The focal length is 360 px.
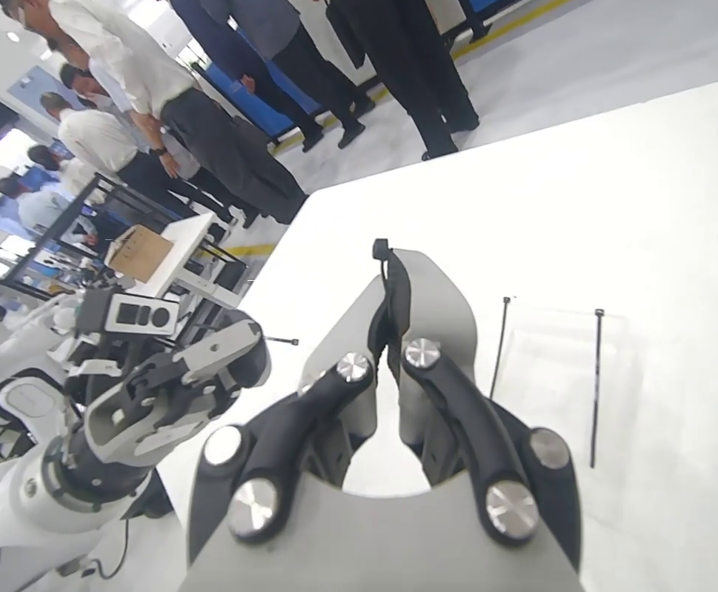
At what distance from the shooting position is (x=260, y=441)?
0.07 meters

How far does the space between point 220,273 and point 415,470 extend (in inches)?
85.28

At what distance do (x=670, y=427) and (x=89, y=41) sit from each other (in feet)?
6.45

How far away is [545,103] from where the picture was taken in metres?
1.23

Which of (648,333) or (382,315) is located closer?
(382,315)

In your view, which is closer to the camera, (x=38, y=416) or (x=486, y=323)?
(x=486, y=323)

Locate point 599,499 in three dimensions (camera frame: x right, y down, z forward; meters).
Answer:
(0.146, 0.121, 0.190)

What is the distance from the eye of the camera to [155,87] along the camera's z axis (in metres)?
1.50

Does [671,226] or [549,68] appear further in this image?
[549,68]

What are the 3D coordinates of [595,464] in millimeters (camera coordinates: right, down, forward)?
(150, 105, 198)

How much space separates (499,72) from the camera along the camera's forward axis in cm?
153.8

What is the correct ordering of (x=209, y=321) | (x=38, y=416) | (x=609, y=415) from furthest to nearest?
1. (x=209, y=321)
2. (x=38, y=416)
3. (x=609, y=415)

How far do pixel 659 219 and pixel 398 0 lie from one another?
4.127 ft

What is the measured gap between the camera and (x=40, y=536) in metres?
0.25

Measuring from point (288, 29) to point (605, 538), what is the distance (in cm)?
214.8

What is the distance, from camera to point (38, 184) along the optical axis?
115.97 inches

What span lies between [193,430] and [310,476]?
22.0cm

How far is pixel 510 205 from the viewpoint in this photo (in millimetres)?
338

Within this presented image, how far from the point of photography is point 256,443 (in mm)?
71

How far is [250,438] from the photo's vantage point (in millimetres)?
74

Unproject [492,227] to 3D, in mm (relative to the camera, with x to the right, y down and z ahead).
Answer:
(146, -73, 340)

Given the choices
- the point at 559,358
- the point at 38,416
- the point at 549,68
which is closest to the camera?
the point at 559,358

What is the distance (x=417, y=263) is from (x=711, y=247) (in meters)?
0.24
